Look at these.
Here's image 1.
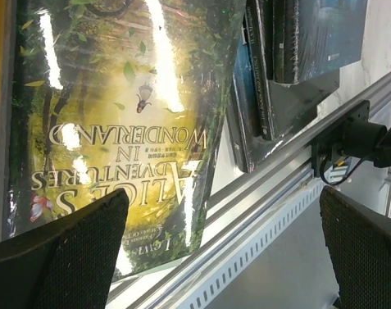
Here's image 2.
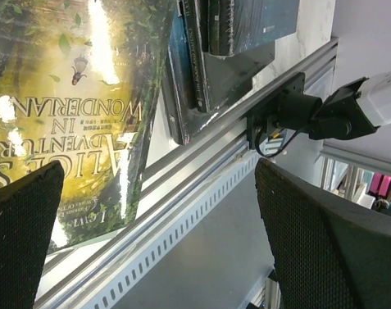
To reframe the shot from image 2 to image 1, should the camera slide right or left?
left
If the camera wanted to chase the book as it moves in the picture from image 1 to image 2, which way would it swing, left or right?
left
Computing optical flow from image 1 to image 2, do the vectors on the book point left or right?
left
